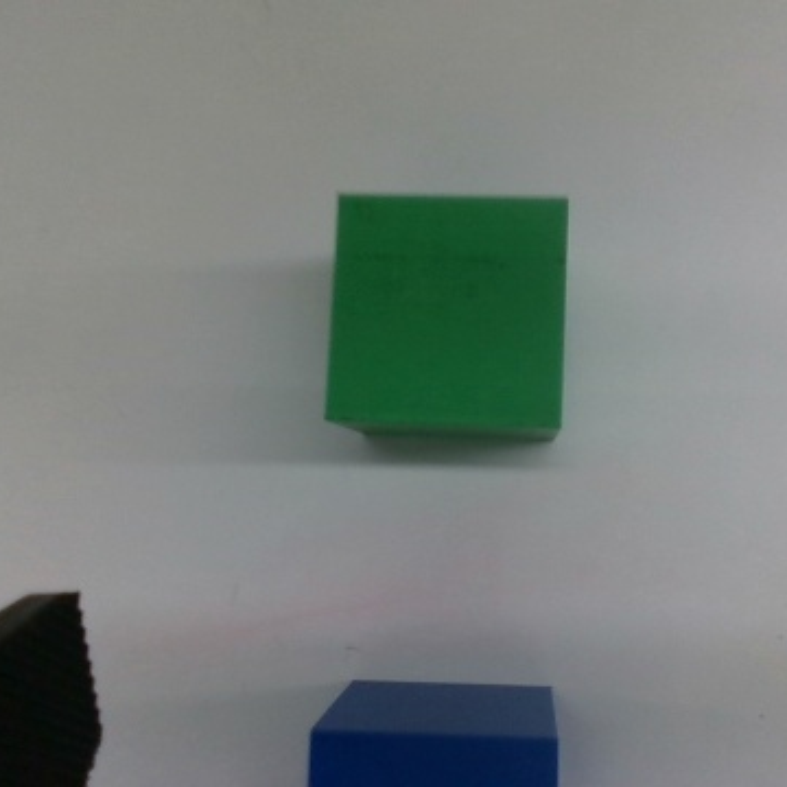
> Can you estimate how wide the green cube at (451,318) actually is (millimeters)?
48 mm
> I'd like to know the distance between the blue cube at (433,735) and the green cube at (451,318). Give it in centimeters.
8.3 cm
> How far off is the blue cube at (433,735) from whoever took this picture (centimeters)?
19.4 cm
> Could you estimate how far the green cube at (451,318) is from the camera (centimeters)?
20.0 cm
